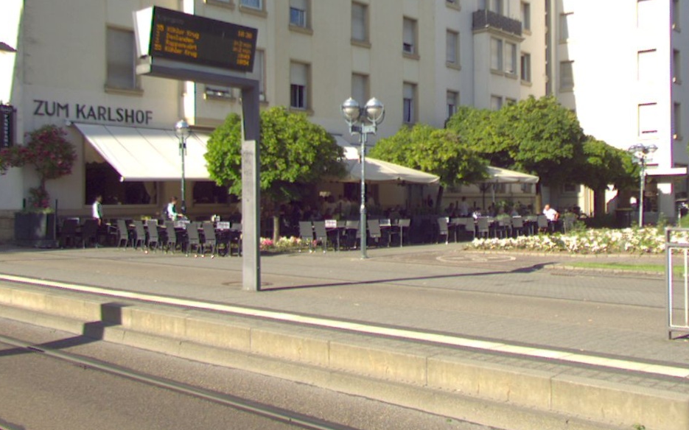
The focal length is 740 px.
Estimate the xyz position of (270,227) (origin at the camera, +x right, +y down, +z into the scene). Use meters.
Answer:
(-2.77, 0.44, 27.65)

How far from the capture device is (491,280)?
42.2 ft

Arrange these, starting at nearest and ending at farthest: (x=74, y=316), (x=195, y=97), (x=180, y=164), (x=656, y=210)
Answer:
(x=74, y=316) → (x=180, y=164) → (x=195, y=97) → (x=656, y=210)

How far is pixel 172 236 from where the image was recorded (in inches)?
782

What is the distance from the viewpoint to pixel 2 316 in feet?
31.8

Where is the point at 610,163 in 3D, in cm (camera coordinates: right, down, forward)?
(1269, -242, 3464)

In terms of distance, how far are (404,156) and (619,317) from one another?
67.3 feet

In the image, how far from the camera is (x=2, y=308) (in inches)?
386

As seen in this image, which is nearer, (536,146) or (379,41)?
(536,146)

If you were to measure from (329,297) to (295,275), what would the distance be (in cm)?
361

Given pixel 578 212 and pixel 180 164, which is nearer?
pixel 180 164

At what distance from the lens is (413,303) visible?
29.3 ft

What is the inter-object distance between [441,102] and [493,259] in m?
23.1

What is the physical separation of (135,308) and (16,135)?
17.3m

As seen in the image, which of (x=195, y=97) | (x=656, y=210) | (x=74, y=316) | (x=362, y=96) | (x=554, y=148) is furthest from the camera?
(x=656, y=210)

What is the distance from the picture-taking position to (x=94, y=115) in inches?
972

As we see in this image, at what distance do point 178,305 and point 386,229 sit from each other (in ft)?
48.5

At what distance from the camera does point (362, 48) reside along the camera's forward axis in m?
34.6

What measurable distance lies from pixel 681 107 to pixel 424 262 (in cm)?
3593

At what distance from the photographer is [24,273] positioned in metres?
13.3

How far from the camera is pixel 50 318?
896 centimetres

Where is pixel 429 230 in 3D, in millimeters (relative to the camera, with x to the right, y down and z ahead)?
(3024, 539, 25979)

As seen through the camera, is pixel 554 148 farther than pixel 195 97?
Yes
